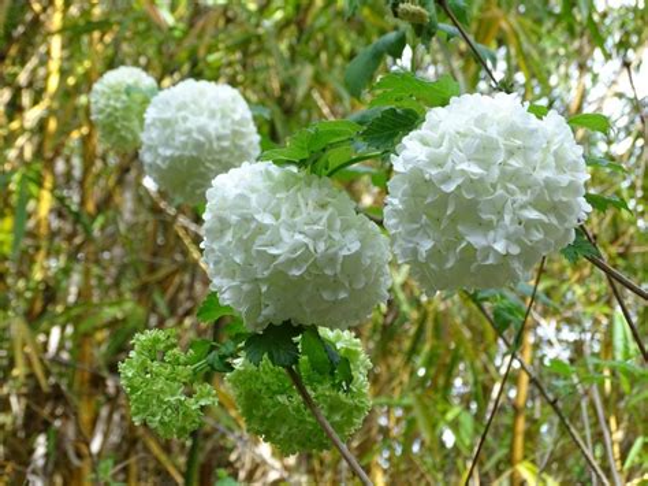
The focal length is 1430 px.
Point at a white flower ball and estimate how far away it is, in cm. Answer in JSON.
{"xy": [483, 192], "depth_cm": 75.5}
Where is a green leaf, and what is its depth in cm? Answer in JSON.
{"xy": [313, 141], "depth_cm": 81.5}
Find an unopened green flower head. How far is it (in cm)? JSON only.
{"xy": [287, 405], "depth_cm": 90.7}
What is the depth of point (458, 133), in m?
0.77
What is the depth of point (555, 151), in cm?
77.5
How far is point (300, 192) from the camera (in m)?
0.83
